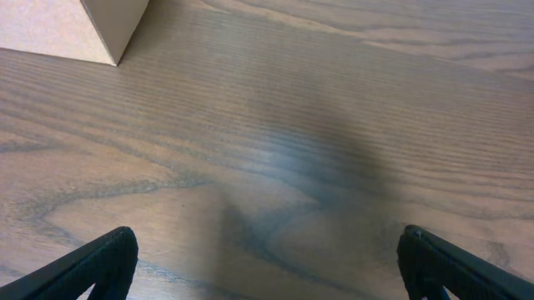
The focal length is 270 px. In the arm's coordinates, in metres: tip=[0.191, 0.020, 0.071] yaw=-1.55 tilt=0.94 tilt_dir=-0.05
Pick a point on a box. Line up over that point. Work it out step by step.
Box: pixel (78, 29)
Going straight down, the gripper lands at: (251, 270)
Offset right in the picture ≈ -0.139 m
Offset up in the picture ≈ 0.163 m
Picture right, in the arm's axes = (cos(yaw), sin(yaw)) = (cos(-1.55), sin(-1.55)) = (0.021, -1.000)
Picture up, in the arm's axes = (-sin(yaw), cos(yaw)) = (1.000, 0.021)
Move = offset right · picture right + offset up · picture up = -0.139 · (0.021, -1.000) + 0.163 · (1.000, 0.021) = (0.160, 0.142) m
New position = tip + move = (0.191, 0.020) + (0.160, 0.142) = (0.351, 0.162) m
Distance to move = √(0.160² + 0.142²) = 0.214 m
Already lined up (within 0.02 m)? 0.214 ≥ 0.02, so no
